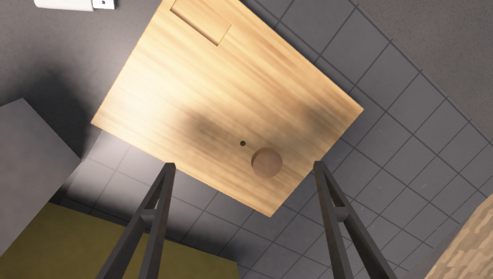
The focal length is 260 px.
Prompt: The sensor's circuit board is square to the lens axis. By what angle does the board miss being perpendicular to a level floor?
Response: Roughly 65°.

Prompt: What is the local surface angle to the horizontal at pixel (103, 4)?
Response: Roughly 1°.

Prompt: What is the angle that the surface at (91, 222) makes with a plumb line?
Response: Roughly 0°.

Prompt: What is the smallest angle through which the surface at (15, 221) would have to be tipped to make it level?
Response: Roughly 90°.

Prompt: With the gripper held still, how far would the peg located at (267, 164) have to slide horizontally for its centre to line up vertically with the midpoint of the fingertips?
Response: Roughly 4 cm.

